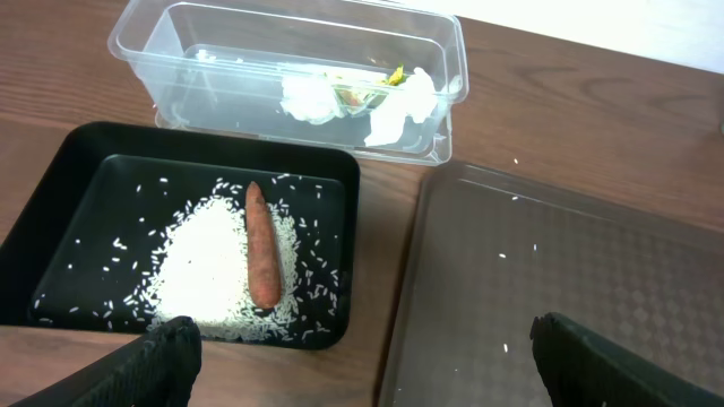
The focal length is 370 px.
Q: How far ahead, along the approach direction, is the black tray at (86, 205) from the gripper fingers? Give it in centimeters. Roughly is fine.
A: 23 centimeters
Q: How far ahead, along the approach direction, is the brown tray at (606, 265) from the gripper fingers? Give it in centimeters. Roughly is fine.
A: 24 centimeters
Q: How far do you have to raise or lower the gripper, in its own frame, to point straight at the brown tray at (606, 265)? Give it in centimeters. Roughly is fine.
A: Down 15 centimeters
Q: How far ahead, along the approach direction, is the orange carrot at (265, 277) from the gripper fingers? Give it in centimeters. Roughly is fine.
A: 17 centimeters
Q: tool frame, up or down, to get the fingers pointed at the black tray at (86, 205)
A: Down
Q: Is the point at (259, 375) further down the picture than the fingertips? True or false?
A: True
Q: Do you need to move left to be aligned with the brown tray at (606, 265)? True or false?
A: False
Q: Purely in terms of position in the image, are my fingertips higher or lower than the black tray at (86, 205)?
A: Lower
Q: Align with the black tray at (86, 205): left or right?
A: Left
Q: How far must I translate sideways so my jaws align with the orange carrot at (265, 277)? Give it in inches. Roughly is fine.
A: Left 3 inches
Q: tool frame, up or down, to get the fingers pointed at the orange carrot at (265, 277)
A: Down
